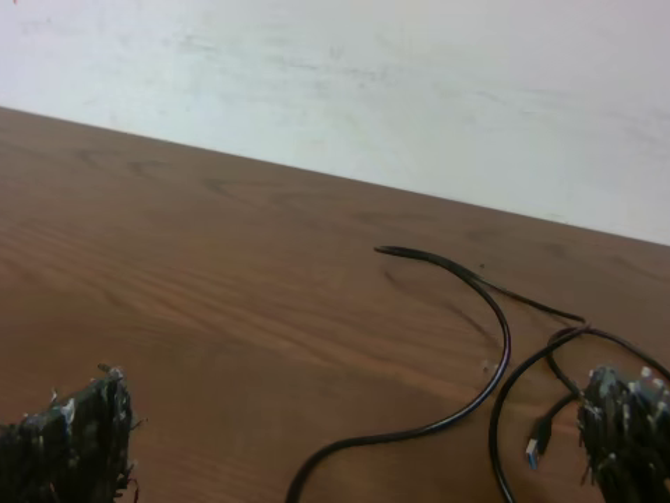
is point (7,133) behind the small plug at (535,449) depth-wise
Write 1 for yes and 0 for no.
1
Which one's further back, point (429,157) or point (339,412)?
point (429,157)
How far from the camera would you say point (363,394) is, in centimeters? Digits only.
30.9
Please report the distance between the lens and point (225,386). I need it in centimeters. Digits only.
30.4
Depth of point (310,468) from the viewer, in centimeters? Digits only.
26.0
